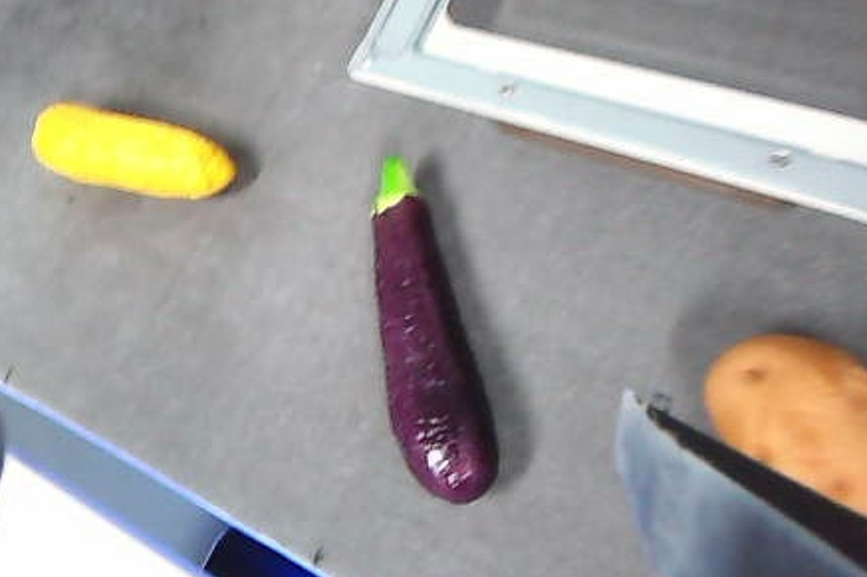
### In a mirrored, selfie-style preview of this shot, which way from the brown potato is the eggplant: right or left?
Right.

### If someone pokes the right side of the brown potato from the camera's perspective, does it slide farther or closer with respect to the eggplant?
Closer.

